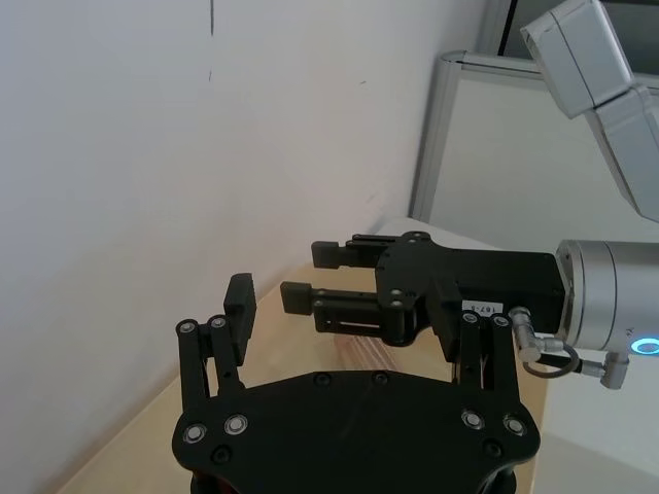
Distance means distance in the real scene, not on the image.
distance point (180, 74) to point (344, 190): 28.9 cm
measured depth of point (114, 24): 19.2 cm
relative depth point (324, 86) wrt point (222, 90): 10.9 cm
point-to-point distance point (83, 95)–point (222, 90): 9.5 cm
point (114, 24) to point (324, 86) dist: 21.4 cm
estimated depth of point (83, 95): 19.2 cm
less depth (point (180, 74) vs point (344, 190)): Point (180, 74)
